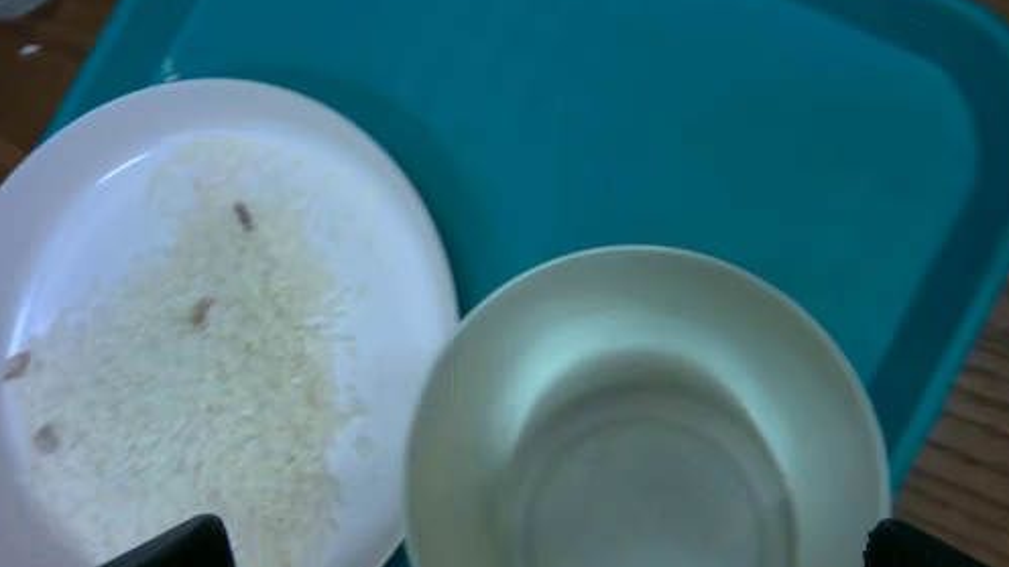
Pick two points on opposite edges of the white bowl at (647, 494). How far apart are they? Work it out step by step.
Real span ≈ 11.8 cm
Edges: (407, 463), (883, 463)
Span in pixels = 883 - 407 = 476 px
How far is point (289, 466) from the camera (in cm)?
21.8
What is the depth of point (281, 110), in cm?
21.9
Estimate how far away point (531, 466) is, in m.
0.205
